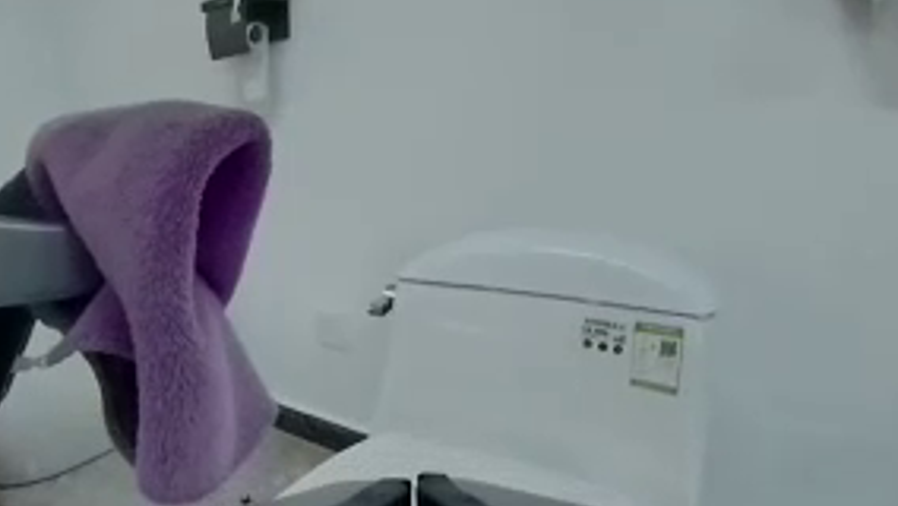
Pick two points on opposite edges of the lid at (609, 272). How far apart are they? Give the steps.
True size ≈ 30.8 cm
Endpoints: (431, 250), (710, 285)
Size in the image = √((710 − 431)² + (285 − 250)²) = 281 px
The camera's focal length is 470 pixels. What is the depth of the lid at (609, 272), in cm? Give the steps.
Depth = focal length × true size / size in the image = 470 × 30.8 / 281 = 51.5 cm
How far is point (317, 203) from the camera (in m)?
1.002
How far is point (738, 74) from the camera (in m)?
0.579
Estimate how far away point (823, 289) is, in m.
0.575
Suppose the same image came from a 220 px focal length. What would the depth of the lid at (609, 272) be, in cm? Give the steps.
Depth = focal length × true size / size in the image = 220 × 30.8 / 281 = 24.1 cm
